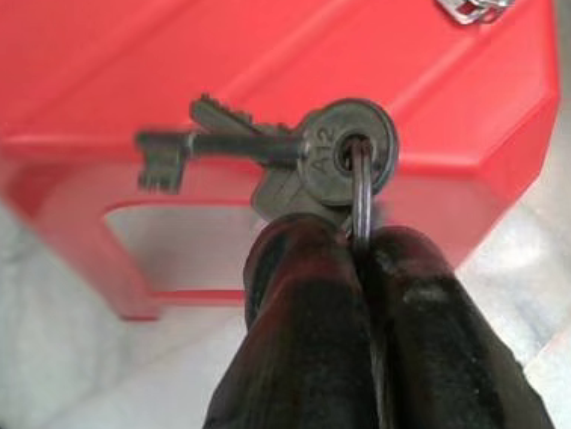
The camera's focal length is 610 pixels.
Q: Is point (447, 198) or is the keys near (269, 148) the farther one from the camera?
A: point (447, 198)
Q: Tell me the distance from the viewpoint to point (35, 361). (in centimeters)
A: 66.8
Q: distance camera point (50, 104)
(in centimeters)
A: 25.7
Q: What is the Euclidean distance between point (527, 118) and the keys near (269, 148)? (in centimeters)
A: 17.9
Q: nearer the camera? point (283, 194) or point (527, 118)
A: point (283, 194)
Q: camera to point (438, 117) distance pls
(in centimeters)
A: 25.4
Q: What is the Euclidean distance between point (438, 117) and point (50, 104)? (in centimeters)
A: 16.1
